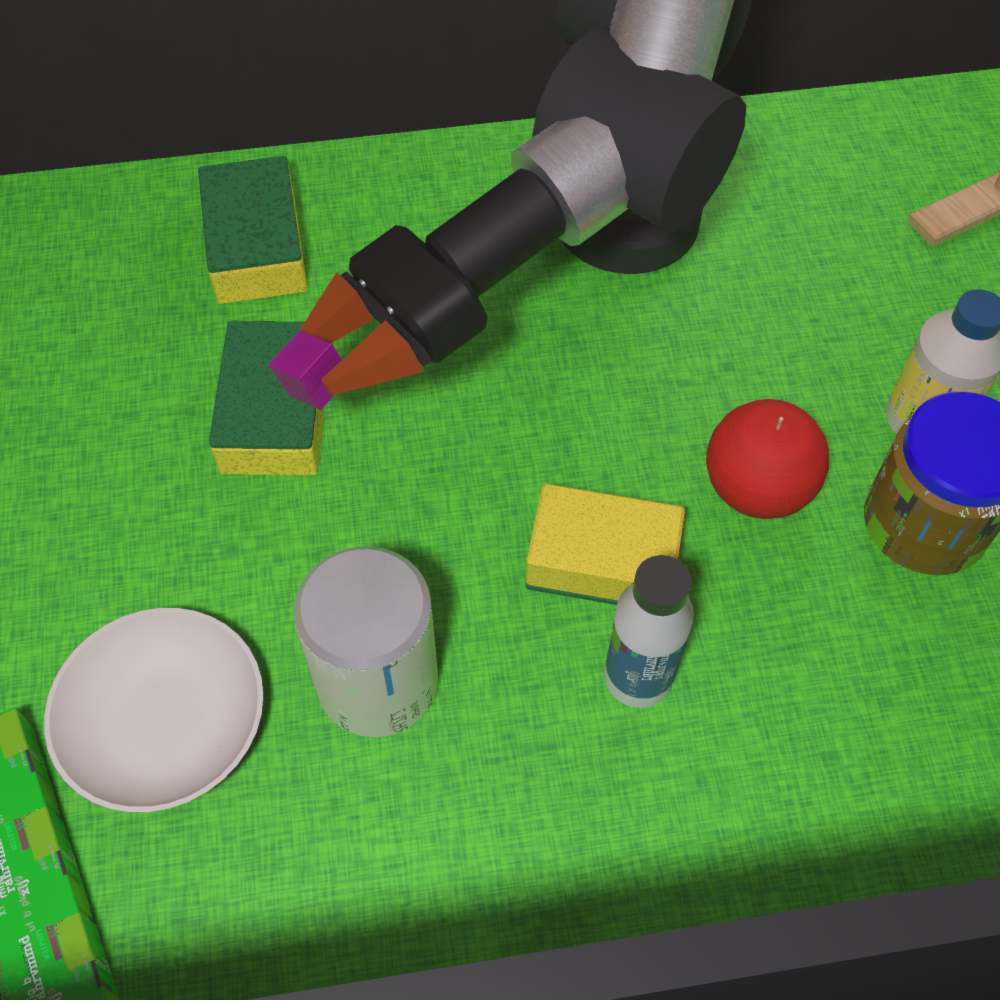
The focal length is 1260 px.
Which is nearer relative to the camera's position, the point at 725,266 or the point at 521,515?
the point at 521,515

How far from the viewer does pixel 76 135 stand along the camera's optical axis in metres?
1.39

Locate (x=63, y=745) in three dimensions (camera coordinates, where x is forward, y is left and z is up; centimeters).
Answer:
(72.7, 25.2, -14.2)

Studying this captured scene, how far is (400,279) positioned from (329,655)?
0.21 m

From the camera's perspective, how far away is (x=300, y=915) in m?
0.70

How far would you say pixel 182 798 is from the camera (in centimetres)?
70.3

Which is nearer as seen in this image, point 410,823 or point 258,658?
point 410,823

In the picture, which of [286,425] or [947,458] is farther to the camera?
[286,425]

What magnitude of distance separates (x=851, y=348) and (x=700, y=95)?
280 millimetres

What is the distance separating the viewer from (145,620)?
2.503 ft

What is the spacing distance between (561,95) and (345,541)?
1.017ft

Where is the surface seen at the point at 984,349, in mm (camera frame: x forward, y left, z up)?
(783, -302, 94)

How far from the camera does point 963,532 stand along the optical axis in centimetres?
75.6

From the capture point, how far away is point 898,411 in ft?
2.80

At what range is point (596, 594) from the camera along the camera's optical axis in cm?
79.1

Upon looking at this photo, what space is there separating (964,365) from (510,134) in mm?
419

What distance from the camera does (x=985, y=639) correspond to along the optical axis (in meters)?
0.79
